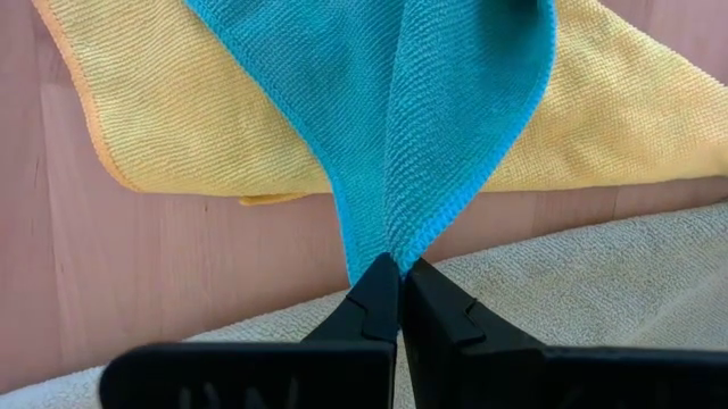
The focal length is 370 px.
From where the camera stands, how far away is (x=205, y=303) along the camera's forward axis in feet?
0.597

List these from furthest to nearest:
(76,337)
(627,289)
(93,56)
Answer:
(627,289), (76,337), (93,56)

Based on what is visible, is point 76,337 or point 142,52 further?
point 76,337

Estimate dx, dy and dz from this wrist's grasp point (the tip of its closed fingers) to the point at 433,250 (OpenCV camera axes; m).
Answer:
(0.024, 0.003, 0.080)

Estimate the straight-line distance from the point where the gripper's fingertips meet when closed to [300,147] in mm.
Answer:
84

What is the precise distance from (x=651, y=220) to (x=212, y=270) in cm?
22.9

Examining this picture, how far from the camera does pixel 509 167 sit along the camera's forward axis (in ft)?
0.574

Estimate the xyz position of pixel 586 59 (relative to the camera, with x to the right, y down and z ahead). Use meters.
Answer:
(0.101, -0.069, 0.168)

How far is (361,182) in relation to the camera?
158 mm

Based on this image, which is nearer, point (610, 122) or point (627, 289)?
point (610, 122)

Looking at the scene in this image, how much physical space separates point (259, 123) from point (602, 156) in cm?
16.2

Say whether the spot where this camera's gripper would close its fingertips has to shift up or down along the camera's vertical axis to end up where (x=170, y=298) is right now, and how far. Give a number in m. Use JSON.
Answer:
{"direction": "down", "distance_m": 0.025}

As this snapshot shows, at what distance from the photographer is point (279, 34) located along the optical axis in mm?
157

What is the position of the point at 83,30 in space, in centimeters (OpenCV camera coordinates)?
(-12.0, -7.5, 15.4)

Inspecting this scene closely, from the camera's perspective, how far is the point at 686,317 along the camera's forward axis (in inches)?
8.34

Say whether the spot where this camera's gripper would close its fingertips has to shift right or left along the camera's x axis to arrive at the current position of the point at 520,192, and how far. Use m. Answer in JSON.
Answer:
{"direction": "right", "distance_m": 0.069}

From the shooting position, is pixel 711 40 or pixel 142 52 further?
pixel 711 40

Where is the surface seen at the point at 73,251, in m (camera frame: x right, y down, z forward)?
(-0.137, 0.020, 0.170)

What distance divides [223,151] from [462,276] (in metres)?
0.128

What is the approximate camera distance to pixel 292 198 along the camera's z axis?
176 mm

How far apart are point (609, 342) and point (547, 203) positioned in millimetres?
84

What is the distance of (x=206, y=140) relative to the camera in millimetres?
165

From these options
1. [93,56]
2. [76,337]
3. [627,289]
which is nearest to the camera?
[93,56]

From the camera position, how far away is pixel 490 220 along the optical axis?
0.628 ft

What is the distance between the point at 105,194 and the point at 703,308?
32.8 centimetres

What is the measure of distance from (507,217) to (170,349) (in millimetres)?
183

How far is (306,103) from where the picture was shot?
161mm
